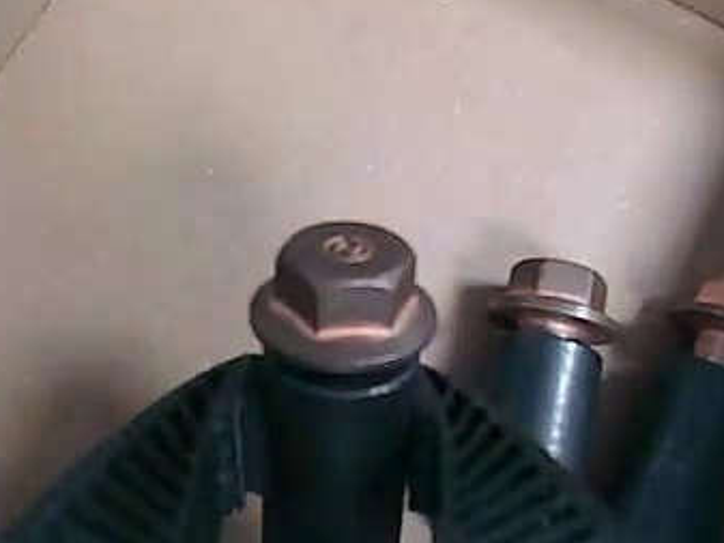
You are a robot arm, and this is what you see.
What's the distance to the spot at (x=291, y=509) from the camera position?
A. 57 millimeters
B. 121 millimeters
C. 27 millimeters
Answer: B.
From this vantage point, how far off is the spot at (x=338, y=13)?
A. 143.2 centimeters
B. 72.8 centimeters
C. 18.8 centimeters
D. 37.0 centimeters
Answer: C.
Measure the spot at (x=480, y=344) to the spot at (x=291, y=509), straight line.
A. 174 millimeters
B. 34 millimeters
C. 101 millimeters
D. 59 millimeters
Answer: D.
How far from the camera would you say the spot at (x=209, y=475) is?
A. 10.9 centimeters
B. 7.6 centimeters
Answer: A.
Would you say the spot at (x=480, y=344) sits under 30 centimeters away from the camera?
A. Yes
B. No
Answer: A.
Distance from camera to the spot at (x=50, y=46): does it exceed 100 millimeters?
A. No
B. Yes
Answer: B.
